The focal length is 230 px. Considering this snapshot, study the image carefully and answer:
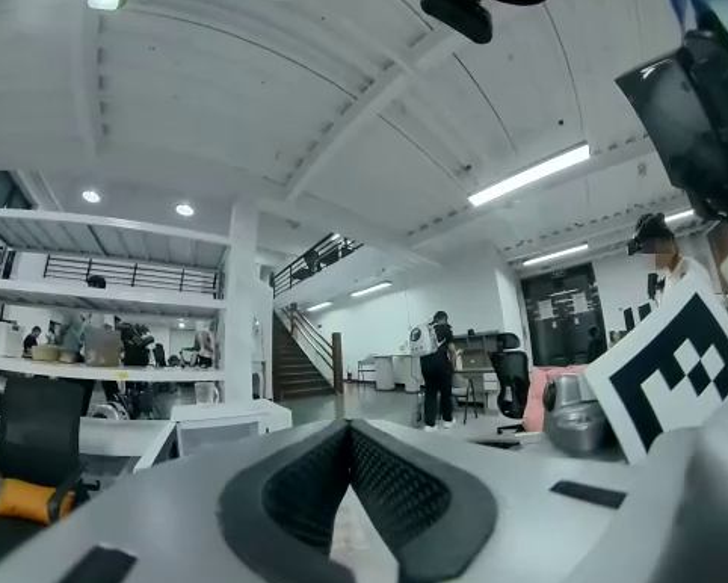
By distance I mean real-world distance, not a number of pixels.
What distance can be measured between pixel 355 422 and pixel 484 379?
391.8cm

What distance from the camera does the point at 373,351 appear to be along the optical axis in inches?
199.46

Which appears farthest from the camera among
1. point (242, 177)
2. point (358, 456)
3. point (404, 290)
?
point (404, 290)

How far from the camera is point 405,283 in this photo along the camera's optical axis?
487.9 centimetres

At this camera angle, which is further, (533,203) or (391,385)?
(391,385)

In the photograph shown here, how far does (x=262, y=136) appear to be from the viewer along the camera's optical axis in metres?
1.675

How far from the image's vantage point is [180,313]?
1395mm

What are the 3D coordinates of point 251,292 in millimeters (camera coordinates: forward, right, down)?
(1763, -928, -4)

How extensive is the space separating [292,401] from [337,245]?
3516 mm

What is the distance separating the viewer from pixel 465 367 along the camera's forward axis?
369.0cm

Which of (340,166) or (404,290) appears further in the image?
(404,290)

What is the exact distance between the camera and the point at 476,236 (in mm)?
3718

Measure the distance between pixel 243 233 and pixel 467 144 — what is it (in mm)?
2194

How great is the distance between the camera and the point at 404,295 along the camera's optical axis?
4837 mm

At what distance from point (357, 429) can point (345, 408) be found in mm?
3524

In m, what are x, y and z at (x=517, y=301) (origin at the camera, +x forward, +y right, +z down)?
(4.600, 3.381, 0.167)

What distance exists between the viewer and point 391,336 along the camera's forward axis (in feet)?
15.884

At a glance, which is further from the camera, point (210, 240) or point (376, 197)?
point (376, 197)

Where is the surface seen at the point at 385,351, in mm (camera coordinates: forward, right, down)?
(4878, 487, 1299)

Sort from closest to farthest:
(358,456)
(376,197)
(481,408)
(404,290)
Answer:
(358,456), (376,197), (481,408), (404,290)

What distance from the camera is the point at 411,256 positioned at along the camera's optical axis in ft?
12.262

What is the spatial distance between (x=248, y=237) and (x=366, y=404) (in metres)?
2.935

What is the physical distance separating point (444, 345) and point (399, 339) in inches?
84.36
